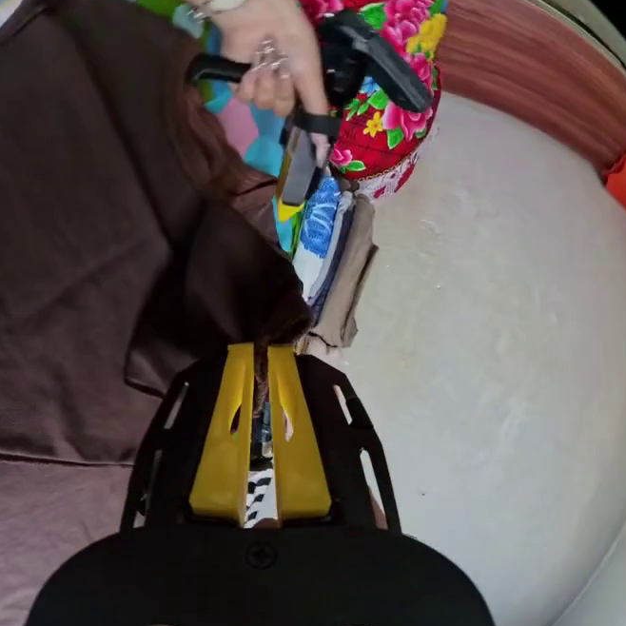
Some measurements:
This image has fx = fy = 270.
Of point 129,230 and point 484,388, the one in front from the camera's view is point 129,230.
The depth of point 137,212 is 23 cm.
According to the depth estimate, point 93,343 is 21 cm from the camera.
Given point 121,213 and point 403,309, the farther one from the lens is point 403,309.
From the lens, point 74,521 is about 17 cm away.
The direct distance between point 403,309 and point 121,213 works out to 122 cm.
